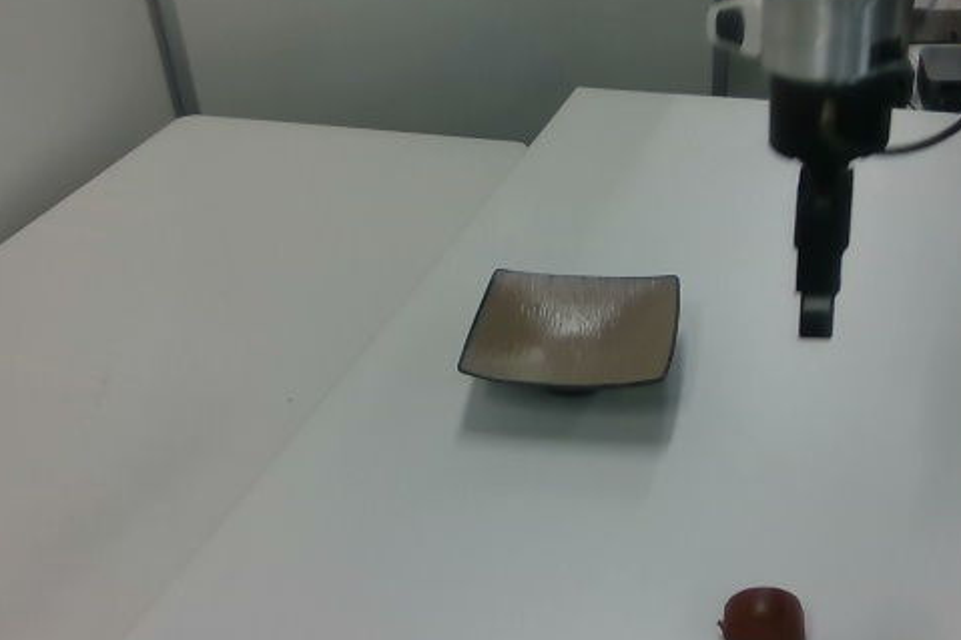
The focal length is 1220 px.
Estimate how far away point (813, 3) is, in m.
0.697
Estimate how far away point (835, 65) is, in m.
0.713
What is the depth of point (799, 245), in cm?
75.1
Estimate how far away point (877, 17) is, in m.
0.699
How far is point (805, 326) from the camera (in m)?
0.797
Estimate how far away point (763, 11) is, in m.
0.732
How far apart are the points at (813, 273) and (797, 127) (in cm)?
9.1
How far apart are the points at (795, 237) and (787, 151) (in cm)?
5.6
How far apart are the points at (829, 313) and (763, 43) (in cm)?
17.7
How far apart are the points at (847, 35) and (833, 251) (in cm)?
12.6
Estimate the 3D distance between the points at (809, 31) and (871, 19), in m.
0.035
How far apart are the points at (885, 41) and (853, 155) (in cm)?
7.1
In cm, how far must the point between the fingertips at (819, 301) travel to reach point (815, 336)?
4.9
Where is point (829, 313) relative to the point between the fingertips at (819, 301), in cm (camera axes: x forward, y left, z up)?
-5.1, 0.7, -1.3
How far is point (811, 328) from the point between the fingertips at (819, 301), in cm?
5.7
